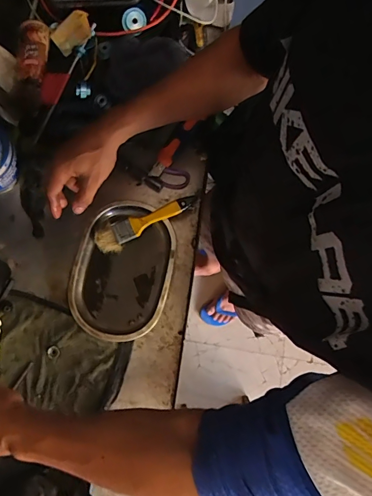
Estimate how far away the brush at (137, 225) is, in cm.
60.5
